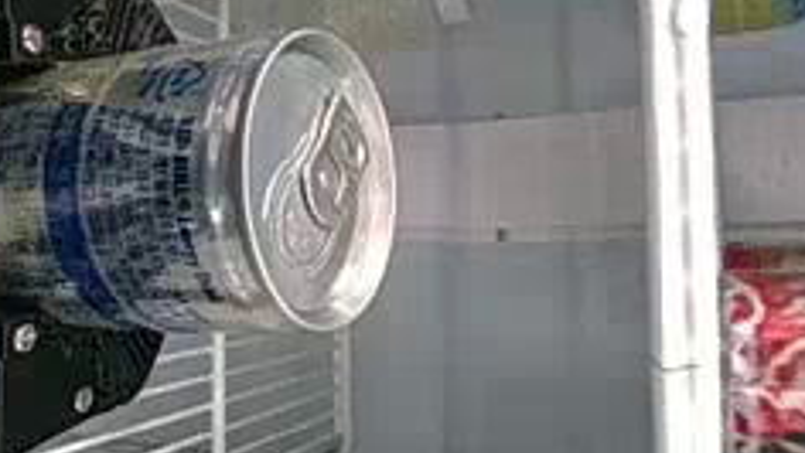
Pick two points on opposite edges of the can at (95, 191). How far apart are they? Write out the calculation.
Actual size ≈ 4.7 cm
Endpoints: (95, 63), (95, 325)
Size in pixels = 325 - 63 = 262 px
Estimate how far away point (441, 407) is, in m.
0.588
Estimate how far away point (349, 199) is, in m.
0.141
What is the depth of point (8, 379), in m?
0.122
